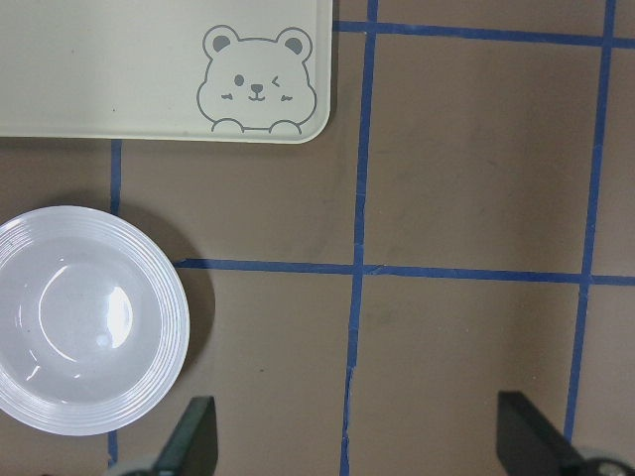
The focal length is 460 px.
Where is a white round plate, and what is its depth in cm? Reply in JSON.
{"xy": [84, 323], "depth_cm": 46.5}
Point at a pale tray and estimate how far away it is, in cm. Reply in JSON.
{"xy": [120, 80], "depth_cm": 44.5}
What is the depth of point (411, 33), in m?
0.45
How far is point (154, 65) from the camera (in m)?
0.44
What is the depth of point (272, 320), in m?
0.48
